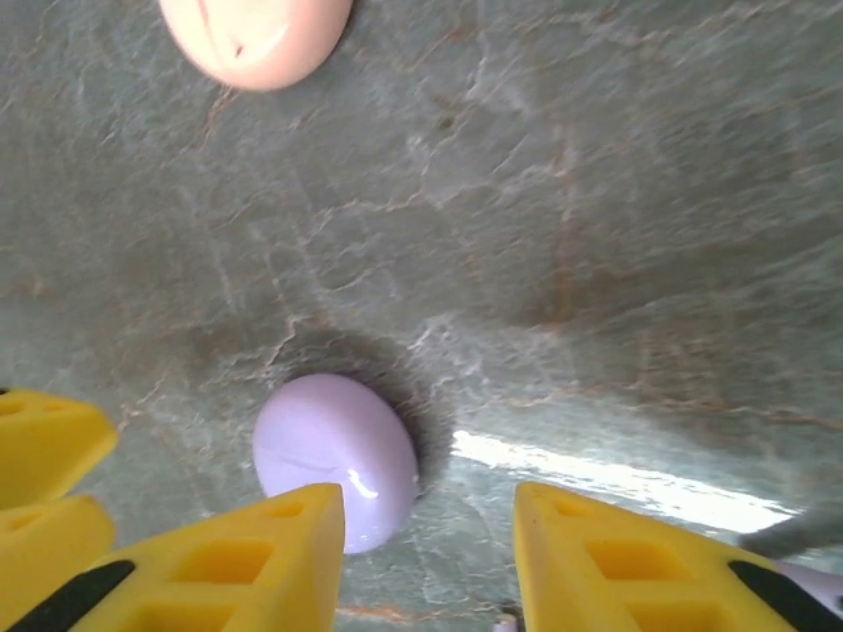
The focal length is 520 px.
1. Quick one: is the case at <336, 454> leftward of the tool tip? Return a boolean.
true
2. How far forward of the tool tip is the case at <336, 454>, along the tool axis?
0.029 m in the pointing direction.
